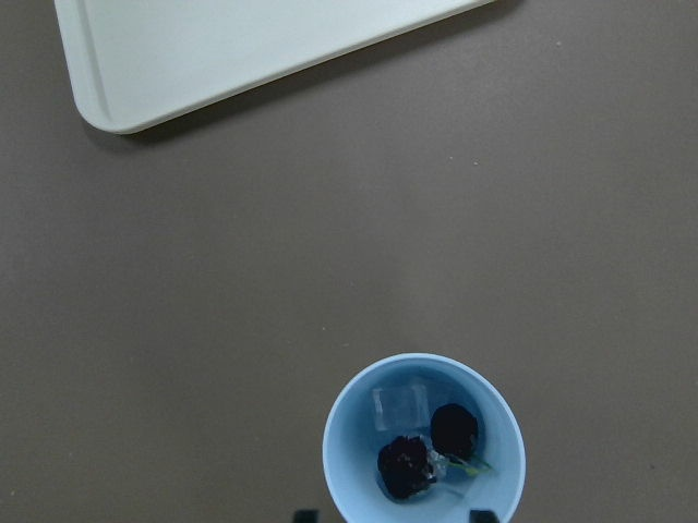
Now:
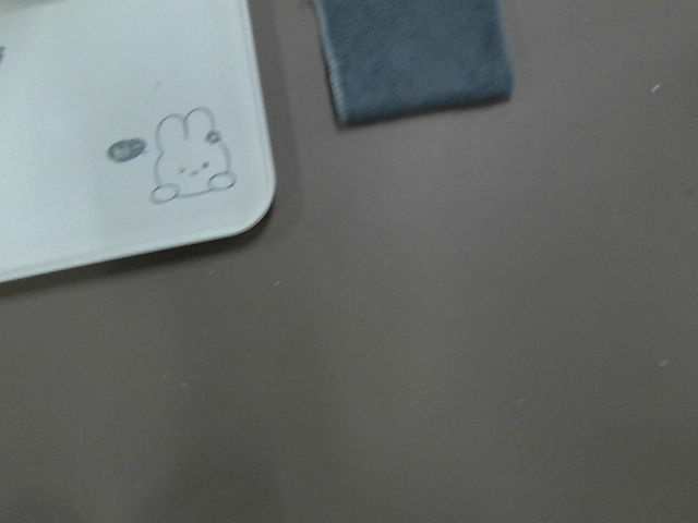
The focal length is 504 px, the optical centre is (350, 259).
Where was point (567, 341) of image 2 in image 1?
out of view
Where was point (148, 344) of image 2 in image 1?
[422, 132]
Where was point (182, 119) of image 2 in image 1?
out of view
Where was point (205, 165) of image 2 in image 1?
out of view
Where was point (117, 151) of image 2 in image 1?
out of view
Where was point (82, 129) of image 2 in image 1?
out of view
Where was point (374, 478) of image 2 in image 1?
out of view
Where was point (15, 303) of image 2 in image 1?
[259, 115]
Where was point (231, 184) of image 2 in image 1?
out of view
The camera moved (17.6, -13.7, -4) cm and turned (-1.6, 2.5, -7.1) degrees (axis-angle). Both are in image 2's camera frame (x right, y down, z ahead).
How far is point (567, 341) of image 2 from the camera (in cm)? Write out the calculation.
In image 1: out of view, so can't triangulate
Depth ≈ 32.2 cm
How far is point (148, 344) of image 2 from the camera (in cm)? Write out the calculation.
In image 1: (422, 132)
Lens distortion: small
With the camera's turn undone = (422, 132) rotated by (1.6, -2.5, 7.1) degrees = (416, 126)
Parallax in x = 416 - 148 = 268 px
Pixels from centre = 416 - 350 = 66 px
Depth = (focal length × move right - pixels from centre × move ahead) / parallax = (504 × 17.6 - 66 × (-4)) / 268 = (8870.4 - (-264)) / 268 = 9134.4 / 268 = 34.1 cm
